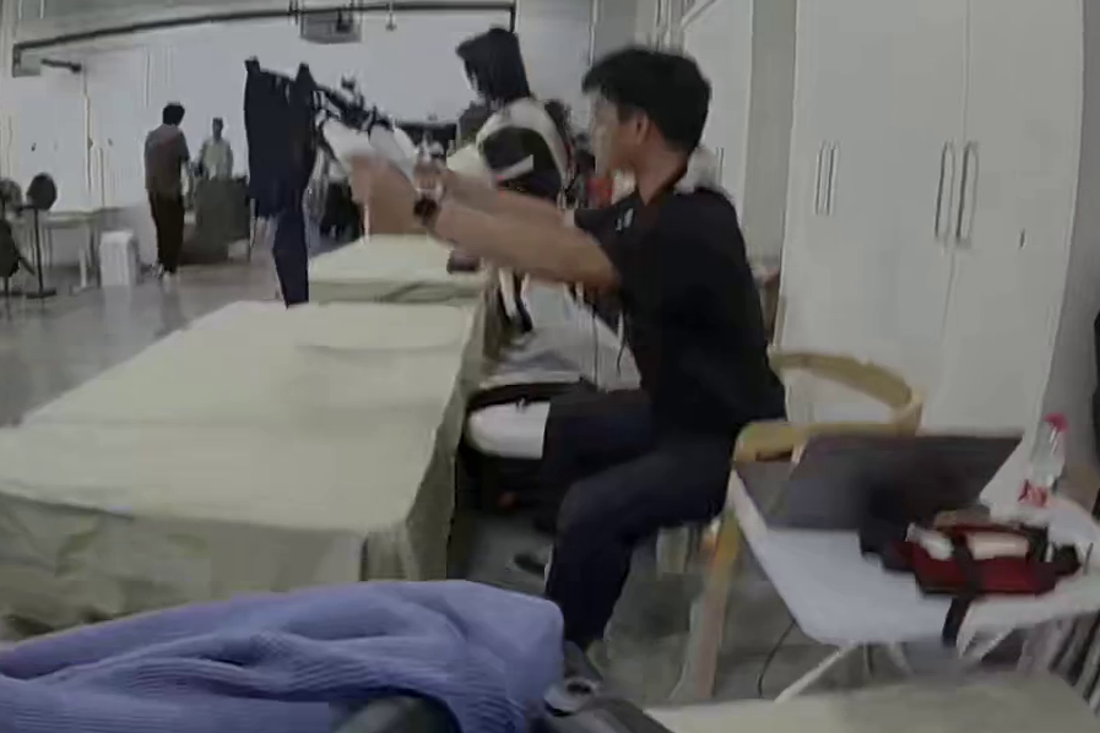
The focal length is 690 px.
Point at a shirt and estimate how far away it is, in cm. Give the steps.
Location: (692, 303)
Edges: (625, 337), (756, 284)
Span in the image = √((756 − 625)² + (337 − 284)²) = 141 px
Real span ≈ 26.7 cm
Distance from the camera = focal length × real span / span in the image = 690 × 26.7 / 141 = 130.7 cm
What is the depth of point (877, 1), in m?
1.951
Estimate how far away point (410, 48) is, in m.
6.800
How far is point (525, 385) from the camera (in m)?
2.351
